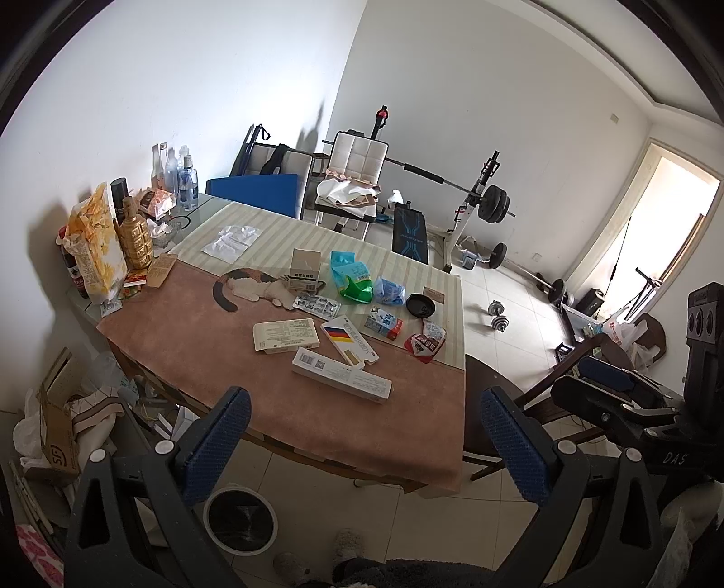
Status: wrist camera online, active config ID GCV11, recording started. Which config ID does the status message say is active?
GCV11
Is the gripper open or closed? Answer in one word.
Open
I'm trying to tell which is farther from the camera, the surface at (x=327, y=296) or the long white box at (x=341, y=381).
Depth comparison of the surface at (x=327, y=296) and the long white box at (x=341, y=381): the farther is the surface at (x=327, y=296).
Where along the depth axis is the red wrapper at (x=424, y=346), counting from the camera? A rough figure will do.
Relative to the camera, the red wrapper at (x=424, y=346) sits at a depth of 67 cm.
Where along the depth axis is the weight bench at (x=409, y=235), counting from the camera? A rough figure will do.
The camera is separated from the weight bench at (x=409, y=235) by 220 cm.
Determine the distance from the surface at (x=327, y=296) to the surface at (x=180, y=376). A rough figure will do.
The surface at (x=327, y=296) and the surface at (x=180, y=376) sit about 43 cm from each other.
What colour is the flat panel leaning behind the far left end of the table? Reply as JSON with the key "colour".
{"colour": "blue"}
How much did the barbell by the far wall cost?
The photo can't show what the barbell cost.
